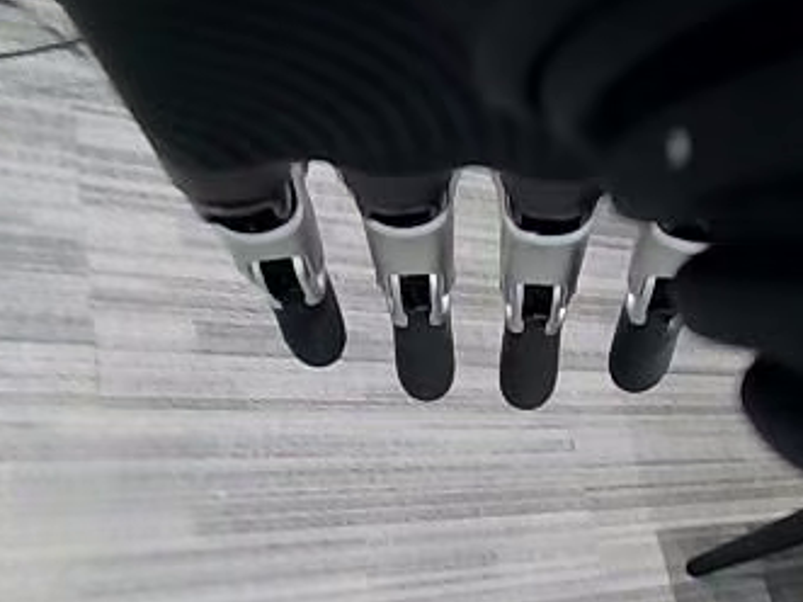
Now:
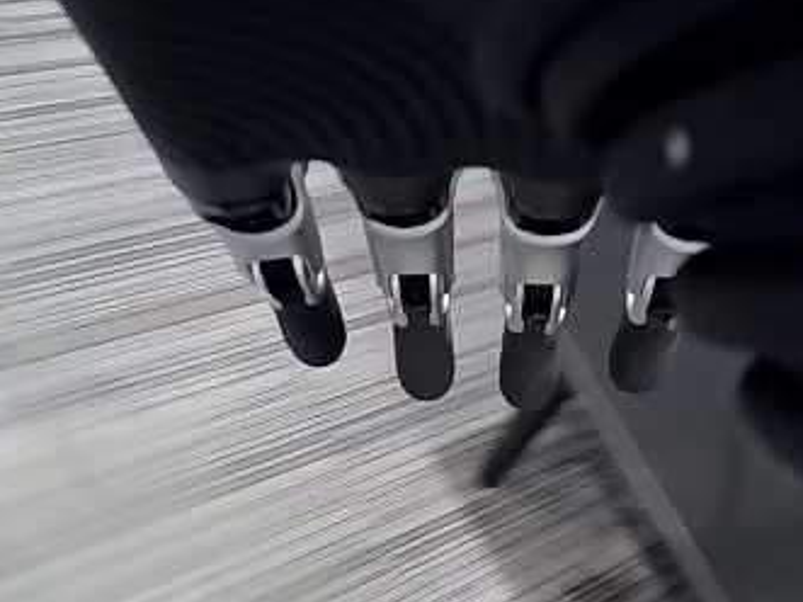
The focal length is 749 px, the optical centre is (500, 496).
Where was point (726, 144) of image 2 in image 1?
on the gripper
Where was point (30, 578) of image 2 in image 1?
[358, 501]
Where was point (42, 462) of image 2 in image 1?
[387, 412]
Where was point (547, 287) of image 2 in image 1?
on the gripper
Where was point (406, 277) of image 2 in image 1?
on the gripper
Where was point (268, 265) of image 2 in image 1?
on the gripper
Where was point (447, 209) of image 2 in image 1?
on the gripper
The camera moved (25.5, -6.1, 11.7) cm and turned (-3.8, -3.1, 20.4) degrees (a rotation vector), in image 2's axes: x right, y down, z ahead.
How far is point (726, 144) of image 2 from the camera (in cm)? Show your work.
Same point in image 1: it moves with the camera, so can't triangulate
Depth by eye ≈ 5.5 cm
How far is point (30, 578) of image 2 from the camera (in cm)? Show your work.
Same point in image 1: (358, 501)
Lens distortion: small
Corrected for the turn = (358, 501) rotated by (3.8, 3.1, -20.4) degrees = (401, 494)
Shift in x = 401 - 30 = 371 px
Pixels from centre = 401 - 500 = -99 px
Depth = (focal length · move right - pixels from centre · move ahead) / shift = (749 · 25.5 - (-99) · 11.7) / 371 = (19099.5 - (-1158.3)) / 371 = 20257.8 / 371 = 54.6 cm
